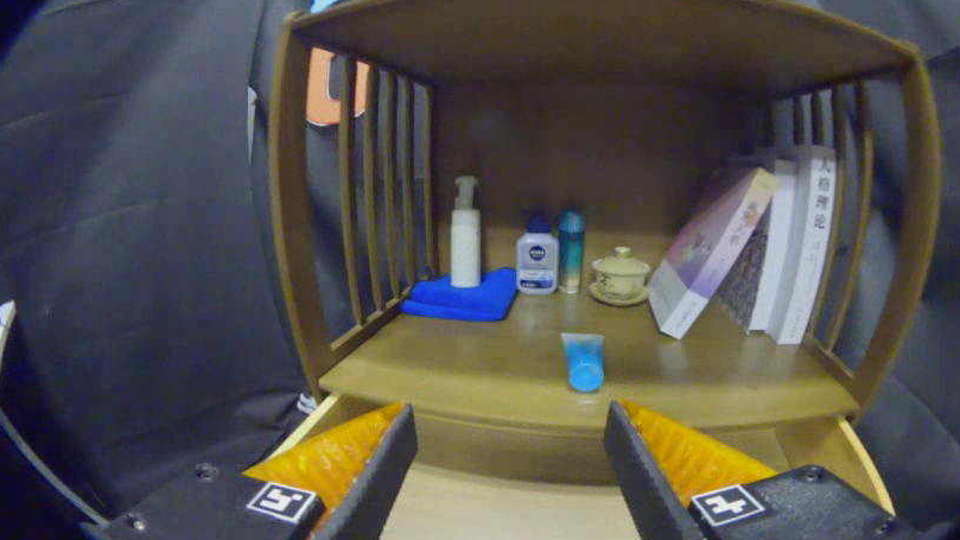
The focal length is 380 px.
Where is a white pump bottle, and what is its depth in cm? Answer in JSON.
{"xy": [465, 215], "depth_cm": 55.5}
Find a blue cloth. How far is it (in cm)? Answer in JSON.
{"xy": [439, 302], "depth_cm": 48.8}
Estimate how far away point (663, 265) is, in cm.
54.3
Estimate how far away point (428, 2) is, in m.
0.251
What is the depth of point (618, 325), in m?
0.461
